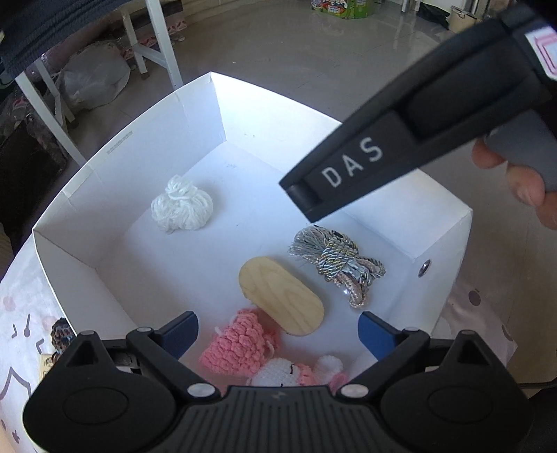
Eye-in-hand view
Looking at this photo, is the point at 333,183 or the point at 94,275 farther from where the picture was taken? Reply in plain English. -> Between the point at 333,183 and the point at 94,275, the greater distance from the camera belongs to the point at 94,275.
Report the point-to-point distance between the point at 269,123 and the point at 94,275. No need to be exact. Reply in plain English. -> The distance separating the point at 269,123 and the point at 94,275 is roughly 0.26 meters.
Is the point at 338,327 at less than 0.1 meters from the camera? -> no
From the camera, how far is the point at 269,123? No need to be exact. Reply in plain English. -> The photo places the point at 269,123 at a depth of 0.25 meters.
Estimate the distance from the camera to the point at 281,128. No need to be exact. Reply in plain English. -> The depth at the point at 281,128 is 0.25 meters.
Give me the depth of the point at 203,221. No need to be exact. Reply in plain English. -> The photo places the point at 203,221 at a depth of 0.27 meters.
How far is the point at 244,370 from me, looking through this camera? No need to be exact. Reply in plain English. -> Measured from the camera, the point at 244,370 is 0.19 meters away.
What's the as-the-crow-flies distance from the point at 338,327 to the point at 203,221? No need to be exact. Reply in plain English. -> The Euclidean distance from the point at 338,327 to the point at 203,221 measures 0.18 meters.
